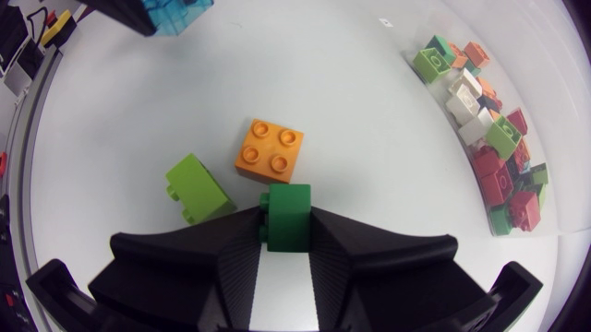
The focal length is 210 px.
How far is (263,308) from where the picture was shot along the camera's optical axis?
100 millimetres

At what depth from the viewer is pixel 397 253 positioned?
3.7cm

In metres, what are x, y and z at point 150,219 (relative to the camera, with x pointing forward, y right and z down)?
(0.112, -0.090, 0.042)

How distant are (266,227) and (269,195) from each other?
16 mm

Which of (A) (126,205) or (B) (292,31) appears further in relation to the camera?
(B) (292,31)

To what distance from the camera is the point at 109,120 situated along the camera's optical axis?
0.442 ft

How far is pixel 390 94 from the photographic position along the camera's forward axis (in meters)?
0.165

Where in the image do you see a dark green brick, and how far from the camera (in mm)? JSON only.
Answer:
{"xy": [287, 217], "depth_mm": 90}

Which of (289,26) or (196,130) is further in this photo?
(289,26)

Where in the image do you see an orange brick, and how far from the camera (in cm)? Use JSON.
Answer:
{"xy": [269, 150], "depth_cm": 11.6}

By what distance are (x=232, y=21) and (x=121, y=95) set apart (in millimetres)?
136

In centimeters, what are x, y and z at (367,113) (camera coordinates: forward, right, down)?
(15.4, 6.2, -3.3)

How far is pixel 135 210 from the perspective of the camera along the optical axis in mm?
113

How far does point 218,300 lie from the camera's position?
37 millimetres

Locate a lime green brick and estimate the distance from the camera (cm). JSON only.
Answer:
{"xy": [199, 187], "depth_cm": 9.3}

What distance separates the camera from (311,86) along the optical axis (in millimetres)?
159

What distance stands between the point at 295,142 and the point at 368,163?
5.9cm

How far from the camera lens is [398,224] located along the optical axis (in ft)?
0.408

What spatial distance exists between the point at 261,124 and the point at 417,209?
12.5cm

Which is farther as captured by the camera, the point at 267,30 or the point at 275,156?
the point at 267,30
